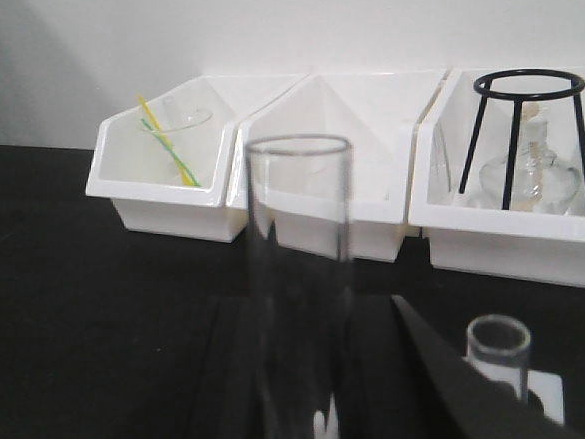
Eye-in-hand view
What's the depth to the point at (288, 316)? about 9 cm
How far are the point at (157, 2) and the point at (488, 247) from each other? about 50 cm
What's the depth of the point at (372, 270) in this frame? about 41 cm
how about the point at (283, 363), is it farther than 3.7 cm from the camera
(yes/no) yes
